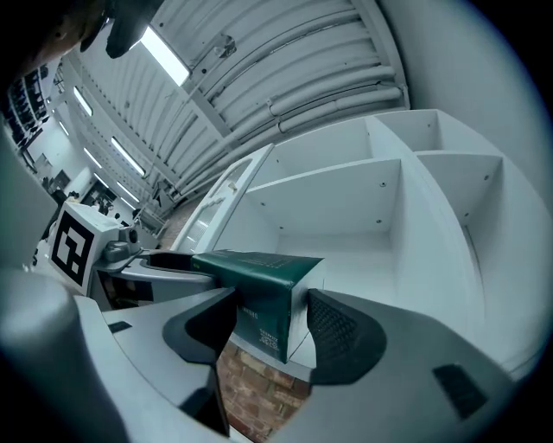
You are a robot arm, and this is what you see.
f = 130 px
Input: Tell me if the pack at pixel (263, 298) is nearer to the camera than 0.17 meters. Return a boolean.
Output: True
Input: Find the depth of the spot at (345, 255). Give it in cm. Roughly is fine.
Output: Looks like 36 centimeters.
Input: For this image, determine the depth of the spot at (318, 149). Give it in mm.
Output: It's about 484 millimeters away.
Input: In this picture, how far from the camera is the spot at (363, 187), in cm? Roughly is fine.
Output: Close to 25 centimeters.
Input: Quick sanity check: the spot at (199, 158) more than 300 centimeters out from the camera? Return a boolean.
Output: False
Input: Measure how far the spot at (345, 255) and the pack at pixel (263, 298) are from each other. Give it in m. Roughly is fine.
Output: My estimate is 0.35 meters.
